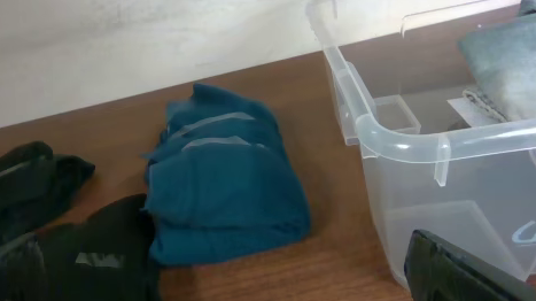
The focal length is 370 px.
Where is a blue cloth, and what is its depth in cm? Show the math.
Location: (225, 203)
Edges: (148, 180), (288, 163)
Size in pixels = √((288 - 148)² + (180 - 163)²) = 141 px
Actual size ≈ 11.4 cm
Distance = focal length × actual size / size in pixels = 370 × 11.4 / 141 = 29.9 cm
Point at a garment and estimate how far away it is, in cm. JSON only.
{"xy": [16, 193], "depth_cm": 38.9}
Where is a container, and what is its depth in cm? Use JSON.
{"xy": [488, 184], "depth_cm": 18.0}
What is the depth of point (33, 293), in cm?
9.0
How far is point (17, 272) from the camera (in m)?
0.083
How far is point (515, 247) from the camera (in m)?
0.208
